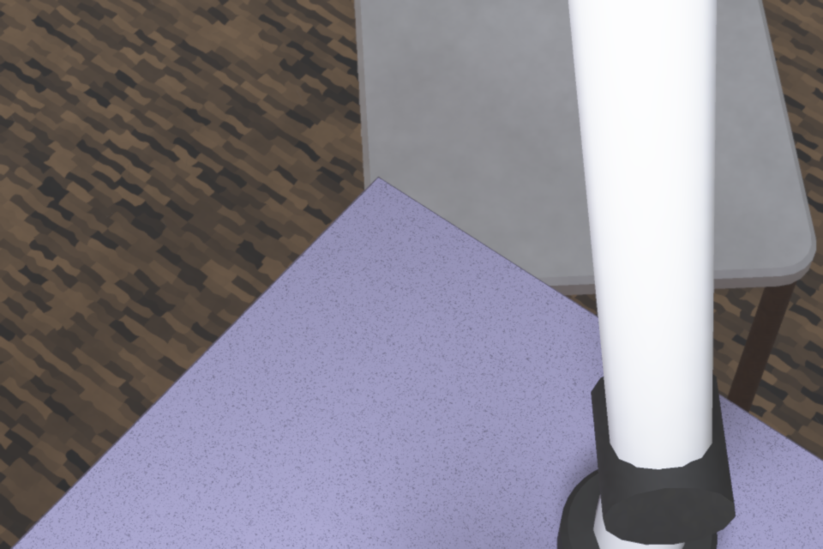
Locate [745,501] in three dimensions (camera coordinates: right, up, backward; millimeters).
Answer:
(207, -140, -1068)

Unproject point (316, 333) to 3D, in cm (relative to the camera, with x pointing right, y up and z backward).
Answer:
(-6.2, -3.8, -113.1)

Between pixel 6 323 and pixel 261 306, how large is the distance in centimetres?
109.9

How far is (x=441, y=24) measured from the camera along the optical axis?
6.021 ft

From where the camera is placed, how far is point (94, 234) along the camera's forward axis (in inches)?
88.11

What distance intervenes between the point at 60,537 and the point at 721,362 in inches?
49.22

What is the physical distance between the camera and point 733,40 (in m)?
1.828

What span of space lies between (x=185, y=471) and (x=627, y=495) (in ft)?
1.014

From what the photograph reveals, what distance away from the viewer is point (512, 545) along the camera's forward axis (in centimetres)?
105.0

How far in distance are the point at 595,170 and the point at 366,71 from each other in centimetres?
112.0

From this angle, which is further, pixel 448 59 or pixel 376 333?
pixel 448 59

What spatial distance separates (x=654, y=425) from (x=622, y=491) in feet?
0.200

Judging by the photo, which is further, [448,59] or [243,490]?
[448,59]

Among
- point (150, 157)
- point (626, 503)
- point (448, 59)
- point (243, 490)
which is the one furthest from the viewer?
point (150, 157)

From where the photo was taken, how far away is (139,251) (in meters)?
2.224

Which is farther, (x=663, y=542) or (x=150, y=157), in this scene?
(x=150, y=157)

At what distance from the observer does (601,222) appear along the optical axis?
72.7 centimetres

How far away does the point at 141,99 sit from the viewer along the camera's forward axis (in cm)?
236.3

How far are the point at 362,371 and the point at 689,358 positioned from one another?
1.140ft

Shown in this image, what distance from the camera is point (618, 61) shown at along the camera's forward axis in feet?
2.056

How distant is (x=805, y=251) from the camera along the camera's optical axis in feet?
5.514

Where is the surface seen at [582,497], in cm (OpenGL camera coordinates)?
(10.2, -13.3, -103.0)

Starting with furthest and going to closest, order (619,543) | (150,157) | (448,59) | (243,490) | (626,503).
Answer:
(150,157), (448,59), (243,490), (619,543), (626,503)
